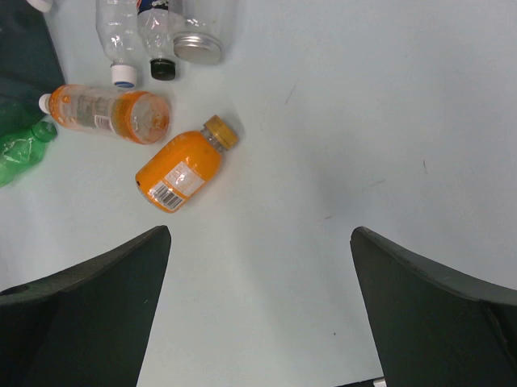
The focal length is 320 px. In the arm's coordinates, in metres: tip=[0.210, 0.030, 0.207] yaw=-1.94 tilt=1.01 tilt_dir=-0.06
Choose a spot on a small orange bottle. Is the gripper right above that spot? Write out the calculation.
Small orange bottle: pixel (187, 163)
Where the gripper would land: (344, 220)
Offset right in the image ≈ -0.148 m
Offset up in the image ≈ 0.061 m
Image right, in the arm's axes = (cos(yaw), sin(yaw)) = (cos(-1.94), sin(-1.94)) = (-0.361, -0.933)
Image up, in the arm's axes = (-sin(yaw), cos(yaw)) = (0.933, -0.361)
Move = offset right × image right + offset up × image up = -0.148 × (-0.361, -0.933) + 0.061 × (0.933, -0.361) = (0.110, 0.116) m
New position = tip + move = (0.210, 0.030) + (0.110, 0.116) = (0.320, 0.146) m
Length of the move = √(0.110² + 0.116²) = 0.160 m
Lined up (within 0.02 m)? 0.160 ≥ 0.02, so no
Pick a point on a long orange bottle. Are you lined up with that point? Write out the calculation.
Long orange bottle: pixel (135, 116)
Where the gripper would land: (344, 220)
Offset right in the image ≈ -0.223 m
Offset up in the image ≈ 0.121 m
Image right, in the arm's axes = (cos(yaw), sin(yaw)) = (cos(-1.94), sin(-1.94)) = (-0.361, -0.933)
Image up, in the arm's axes = (-sin(yaw), cos(yaw)) = (0.933, -0.361)
Move = offset right × image right + offset up × image up = -0.223 × (-0.361, -0.933) + 0.121 × (0.933, -0.361) = (0.193, 0.164) m
New position = tip + move = (0.210, 0.030) + (0.193, 0.164) = (0.403, 0.194) m
Length of the move = √(0.193² + 0.164²) = 0.253 m
Lined up (within 0.02 m)? 0.253 ≥ 0.02, so no
